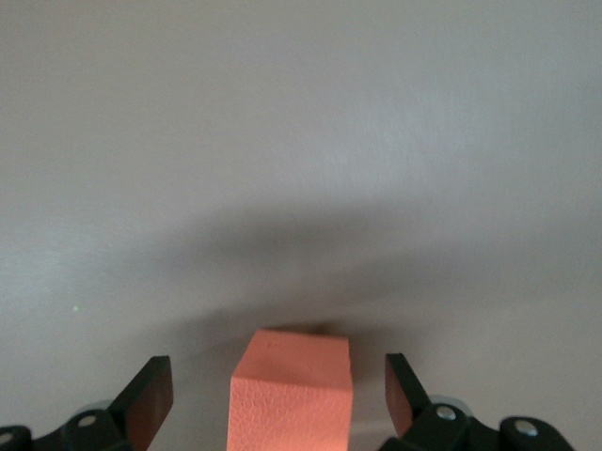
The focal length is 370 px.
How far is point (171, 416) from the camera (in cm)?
24.1
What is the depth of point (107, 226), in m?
0.233
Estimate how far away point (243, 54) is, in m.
0.214
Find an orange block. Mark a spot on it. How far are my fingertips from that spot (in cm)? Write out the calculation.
Where the fingertips would meet: at (279, 359), depth: about 16.4 cm
Orange block: at (290, 400), depth: about 17.6 cm
Ahead = object depth - fingertip depth = 17.6 - 16.4 = 1.2 cm
Right of the fingertips: about 0.4 cm
Down from the fingertips: about 2.5 cm
Distance = sqrt(ahead^2 + right^2 + down^2) = sqrt(1.2^2 + 0.4^2 + 2.5^2) = 2.8 cm
